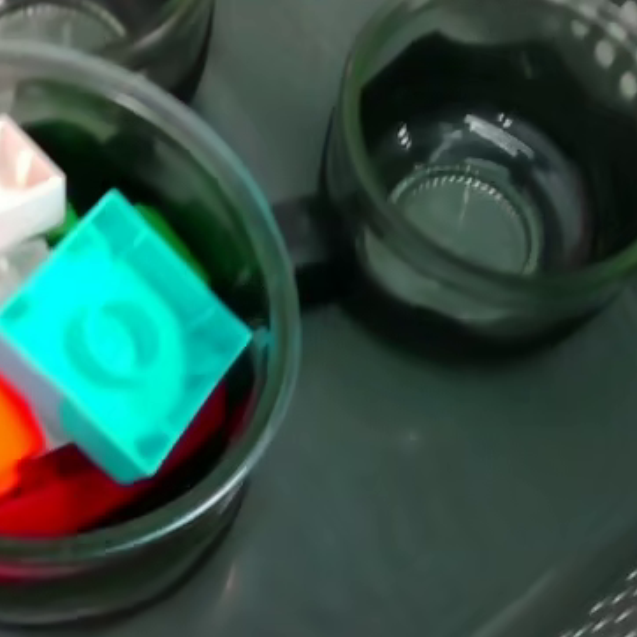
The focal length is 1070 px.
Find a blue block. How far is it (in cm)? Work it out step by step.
Pixel: (115, 340)
Endpoints: (41, 266), (194, 412)
Apparent size = √((194 - 41)² + (412 - 266)²) = 211 px
Actual size ≈ 3.1 cm
Distance = focal length × actual size / apparent size = 1070 × 3.1 / 211 = 15.7 cm
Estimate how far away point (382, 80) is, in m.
0.234
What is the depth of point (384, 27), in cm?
22.4
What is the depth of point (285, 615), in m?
0.228
